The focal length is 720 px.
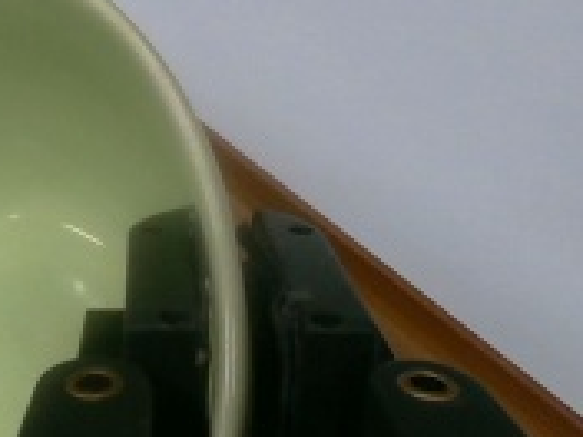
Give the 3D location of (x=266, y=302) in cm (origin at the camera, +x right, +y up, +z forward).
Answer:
(-0.3, -1.0, 8.7)

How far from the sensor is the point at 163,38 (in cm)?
26.3

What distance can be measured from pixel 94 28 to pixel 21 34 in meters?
0.03

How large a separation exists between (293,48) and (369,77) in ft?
0.10

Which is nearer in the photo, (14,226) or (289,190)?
(14,226)

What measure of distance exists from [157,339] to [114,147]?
73 millimetres

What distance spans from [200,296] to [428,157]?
17.2 cm

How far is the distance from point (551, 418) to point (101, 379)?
15.6cm

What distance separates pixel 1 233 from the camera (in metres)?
0.16

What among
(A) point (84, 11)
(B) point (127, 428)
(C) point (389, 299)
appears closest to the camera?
(B) point (127, 428)

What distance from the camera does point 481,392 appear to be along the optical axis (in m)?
0.07

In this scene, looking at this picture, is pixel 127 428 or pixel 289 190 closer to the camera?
pixel 127 428

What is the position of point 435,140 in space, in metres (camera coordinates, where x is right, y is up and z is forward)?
(0.045, 0.025, 0.247)

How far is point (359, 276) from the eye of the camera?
215 mm

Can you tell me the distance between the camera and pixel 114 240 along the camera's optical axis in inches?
6.22

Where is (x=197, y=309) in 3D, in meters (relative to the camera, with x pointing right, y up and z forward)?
(-0.011, -0.010, 0.080)

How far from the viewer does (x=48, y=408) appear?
6.4cm

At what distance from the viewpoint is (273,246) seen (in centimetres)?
9.6

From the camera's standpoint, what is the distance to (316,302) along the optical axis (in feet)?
0.27

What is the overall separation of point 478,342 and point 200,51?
0.14 m

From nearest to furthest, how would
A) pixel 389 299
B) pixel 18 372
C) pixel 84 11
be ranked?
pixel 84 11 → pixel 18 372 → pixel 389 299

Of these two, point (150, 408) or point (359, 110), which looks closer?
point (150, 408)

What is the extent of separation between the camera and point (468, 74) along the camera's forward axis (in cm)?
26.1
